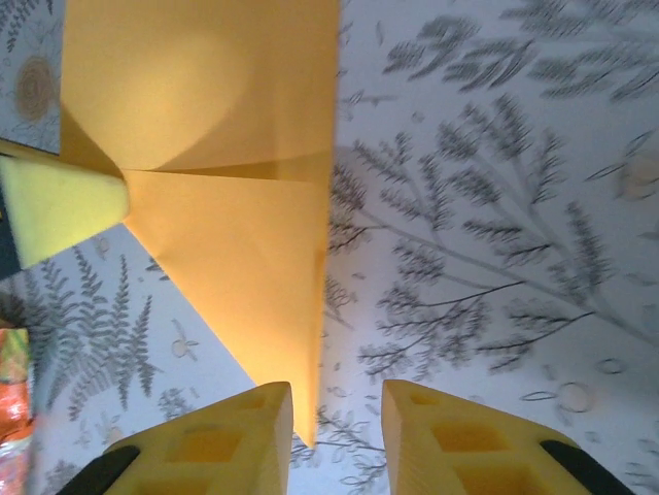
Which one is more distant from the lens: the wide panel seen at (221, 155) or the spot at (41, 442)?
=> The spot at (41, 442)
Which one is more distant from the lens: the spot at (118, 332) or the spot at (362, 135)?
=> The spot at (118, 332)
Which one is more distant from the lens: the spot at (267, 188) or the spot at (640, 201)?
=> The spot at (267, 188)
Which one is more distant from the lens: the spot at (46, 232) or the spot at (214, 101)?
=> The spot at (214, 101)
